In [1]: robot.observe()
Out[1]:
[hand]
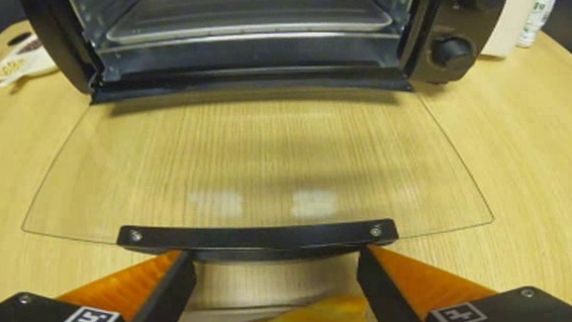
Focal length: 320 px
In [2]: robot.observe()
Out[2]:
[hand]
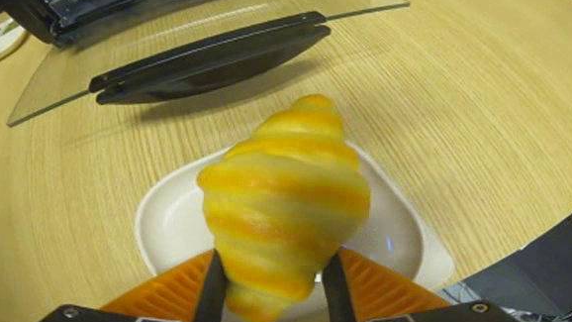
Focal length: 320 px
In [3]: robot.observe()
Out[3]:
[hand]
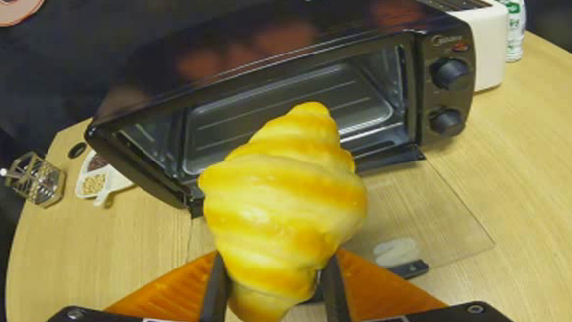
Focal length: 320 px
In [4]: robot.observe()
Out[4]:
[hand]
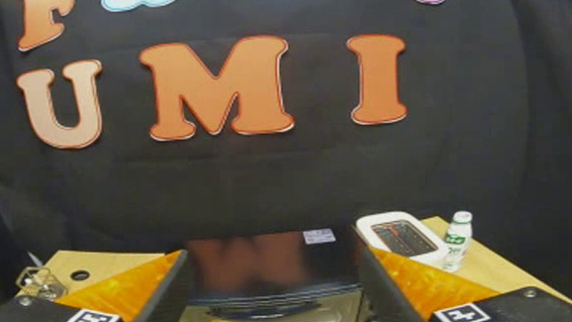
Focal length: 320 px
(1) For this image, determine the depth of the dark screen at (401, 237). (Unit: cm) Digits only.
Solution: 64.5
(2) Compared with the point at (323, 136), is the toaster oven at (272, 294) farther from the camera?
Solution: No.
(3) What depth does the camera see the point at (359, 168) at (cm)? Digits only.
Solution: 94.2
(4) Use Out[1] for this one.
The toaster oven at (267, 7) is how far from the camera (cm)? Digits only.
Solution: 27.8
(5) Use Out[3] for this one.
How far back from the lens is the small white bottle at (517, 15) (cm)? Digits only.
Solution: 36.7
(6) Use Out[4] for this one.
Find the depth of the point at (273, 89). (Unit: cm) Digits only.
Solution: 84.2
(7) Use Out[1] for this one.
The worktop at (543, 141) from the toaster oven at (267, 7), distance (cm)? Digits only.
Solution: 32.6
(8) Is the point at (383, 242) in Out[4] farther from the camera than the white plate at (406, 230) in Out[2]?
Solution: Yes.
